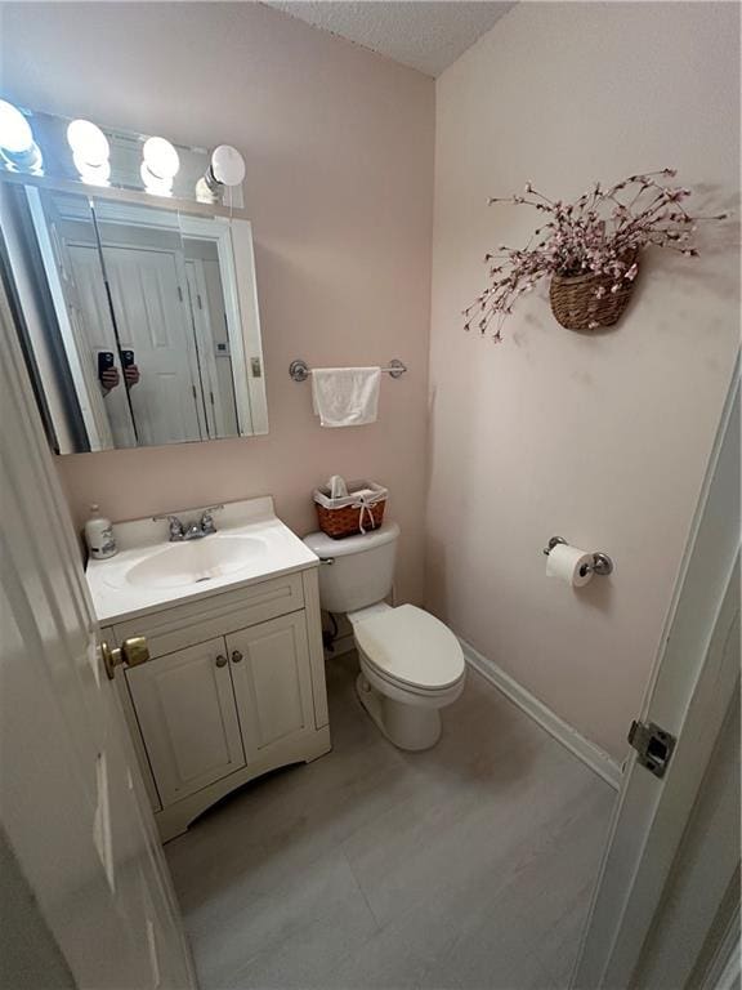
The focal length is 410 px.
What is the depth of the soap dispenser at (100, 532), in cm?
132.4
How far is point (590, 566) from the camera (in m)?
1.340
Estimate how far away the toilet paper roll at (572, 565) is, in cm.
134.9
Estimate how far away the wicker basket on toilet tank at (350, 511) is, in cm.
167.6
